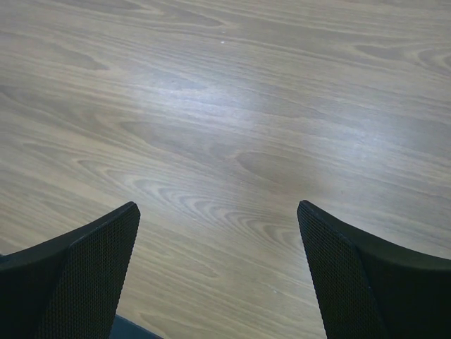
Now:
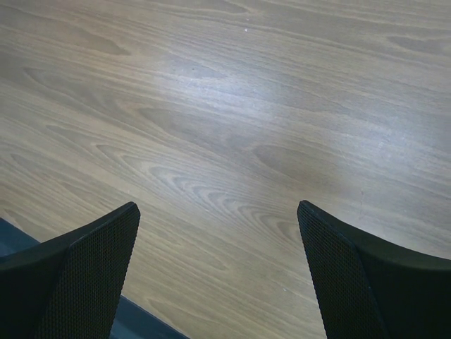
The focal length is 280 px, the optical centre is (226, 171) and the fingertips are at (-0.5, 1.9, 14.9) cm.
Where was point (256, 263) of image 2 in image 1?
[246, 267]
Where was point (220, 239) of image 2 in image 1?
[209, 247]
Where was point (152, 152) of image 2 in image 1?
[136, 165]
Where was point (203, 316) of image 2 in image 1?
[196, 325]
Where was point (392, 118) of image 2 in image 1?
[364, 120]
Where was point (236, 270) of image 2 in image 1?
[227, 276]
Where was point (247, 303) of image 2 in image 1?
[240, 308]
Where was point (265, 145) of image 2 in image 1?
[247, 152]
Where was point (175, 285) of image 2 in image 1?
[167, 297]
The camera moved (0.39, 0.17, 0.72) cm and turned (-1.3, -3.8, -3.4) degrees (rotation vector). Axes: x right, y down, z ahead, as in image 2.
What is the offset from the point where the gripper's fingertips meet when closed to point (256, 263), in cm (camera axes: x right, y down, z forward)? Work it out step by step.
In image 1: (246, 267)
Lens distortion: small
With the camera's turn undone = (246, 267) rotated by (1.3, 3.8, 3.4) degrees = (259, 262)
Disparity in x = 259 − 256 = 3 px, too small to triangulate
Depth ≈ 31.9 cm
Right of the camera = (x − centre x) × depth ÷ focal length = (256 − 226) × 31.9 ÷ 280 = 3.4 cm
Down from the camera = (y − centre y) × depth ÷ focal length = (263 − 171) × 31.9 ÷ 280 = 10.5 cm
From the fingertips = (right, down, depth) − fingertips = (3.4, 10.5, 31.9) − (-0.5, 1.9, 14.9) = (3.9, 8.6, 17.0) cm
Between the fingers? no
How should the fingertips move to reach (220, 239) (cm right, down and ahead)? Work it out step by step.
In image 1: (209, 247)
Lens distortion: small
With the camera's turn undone = (209, 247) rotated by (1.3, 3.8, 3.4) degrees = (223, 239)
Disparity in x = 223 − 220 = 3 px, too small to triangulate
Depth ≈ 33.1 cm
Right of the camera = (x − centre x) × depth ÷ focal length = (220 − 226) × 33.1 ÷ 280 = -0.7 cm
Down from the camera = (y − centre y) × depth ÷ focal length = (239 − 171) × 33.1 ÷ 280 = 8.0 cm
From the fingertips = (right, down, depth) − fingertips = (-0.7, 8.0, 33.1) − (-0.5, 1.9, 14.9) = (-0.2, 6.1, 18.2) cm
Between the fingers? no
